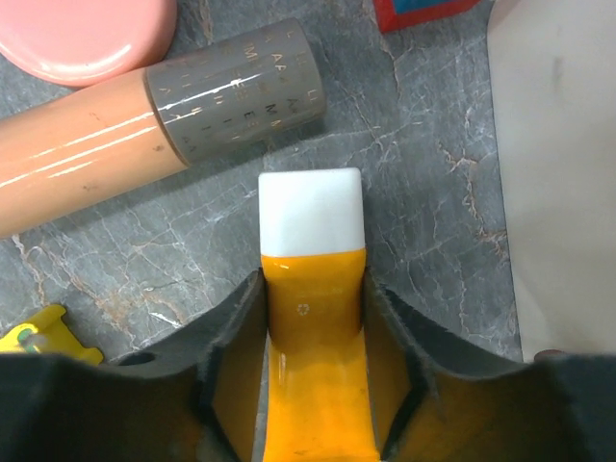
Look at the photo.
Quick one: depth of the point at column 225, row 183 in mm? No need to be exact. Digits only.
147
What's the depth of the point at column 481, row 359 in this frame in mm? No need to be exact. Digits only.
71
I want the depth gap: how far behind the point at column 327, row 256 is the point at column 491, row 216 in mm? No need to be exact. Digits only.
27
